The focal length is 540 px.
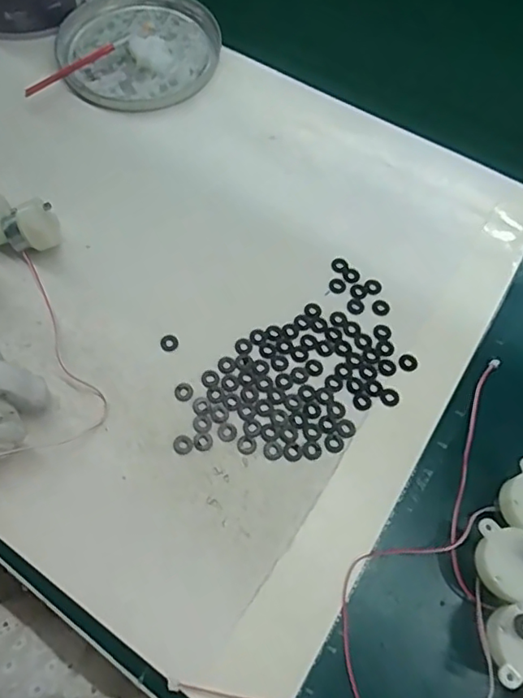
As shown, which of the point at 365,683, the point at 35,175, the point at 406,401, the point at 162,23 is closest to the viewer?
the point at 365,683

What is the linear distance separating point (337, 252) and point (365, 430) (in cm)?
12.1

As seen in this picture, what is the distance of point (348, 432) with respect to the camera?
31.2 centimetres

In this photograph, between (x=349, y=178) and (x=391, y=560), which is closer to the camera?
(x=391, y=560)

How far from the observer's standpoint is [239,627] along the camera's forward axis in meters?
0.266

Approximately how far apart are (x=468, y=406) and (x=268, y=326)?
0.123 meters

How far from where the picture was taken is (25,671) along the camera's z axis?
343 millimetres

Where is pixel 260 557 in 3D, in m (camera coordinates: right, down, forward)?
(-0.002, 0.106, 0.281)

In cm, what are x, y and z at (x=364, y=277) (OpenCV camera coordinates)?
(6.4, -4.6, 35.5)

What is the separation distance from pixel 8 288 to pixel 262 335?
0.165m

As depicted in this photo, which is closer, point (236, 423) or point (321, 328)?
point (236, 423)

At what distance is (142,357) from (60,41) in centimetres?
28.9

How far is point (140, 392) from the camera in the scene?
1.010 feet

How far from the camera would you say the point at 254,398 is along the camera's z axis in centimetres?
31.5

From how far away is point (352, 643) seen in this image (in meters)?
0.271

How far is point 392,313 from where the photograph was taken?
13.66 inches

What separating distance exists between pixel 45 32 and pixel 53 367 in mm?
292

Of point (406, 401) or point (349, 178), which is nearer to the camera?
point (406, 401)

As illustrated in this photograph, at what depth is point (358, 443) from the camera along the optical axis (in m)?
0.311

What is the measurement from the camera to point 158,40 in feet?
1.370

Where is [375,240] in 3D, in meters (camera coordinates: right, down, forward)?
(0.074, -0.073, 0.370)

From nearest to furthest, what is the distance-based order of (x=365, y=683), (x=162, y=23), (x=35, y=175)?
(x=365, y=683), (x=35, y=175), (x=162, y=23)

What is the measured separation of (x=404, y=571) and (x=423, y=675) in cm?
4.5
